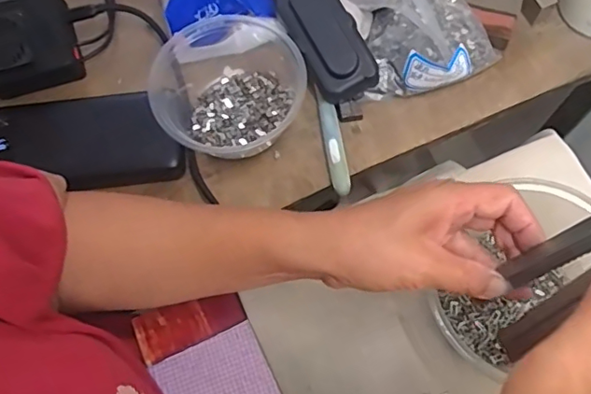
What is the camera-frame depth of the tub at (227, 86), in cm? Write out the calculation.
Edges: (147, 87), (306, 86)
Real span across the view ≈ 12.6 cm
Apparent span = sqrt((306 - 147)^2 + (87 - 86)^2) = 159 px
Focal length ≈ 550 px
Distance = focal length * real span / apparent span = 550 * 12.6 / 159 = 43.6 cm
